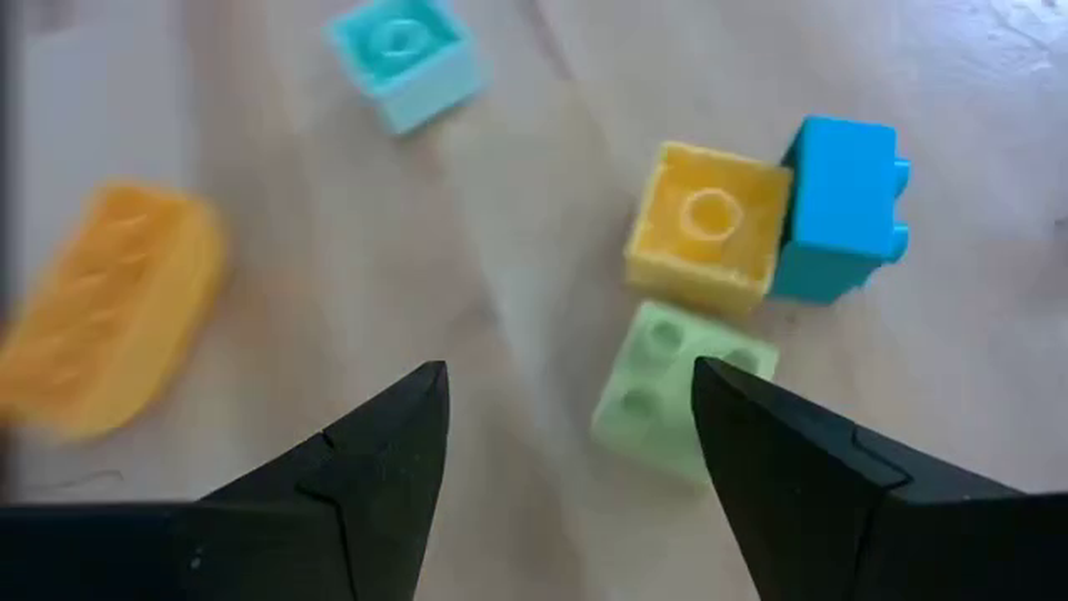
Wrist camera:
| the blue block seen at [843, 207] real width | 2.2 centimetres |
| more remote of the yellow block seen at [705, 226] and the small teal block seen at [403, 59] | the small teal block |
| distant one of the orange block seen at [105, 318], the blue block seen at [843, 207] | the orange block |
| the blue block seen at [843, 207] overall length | 4.0 centimetres |
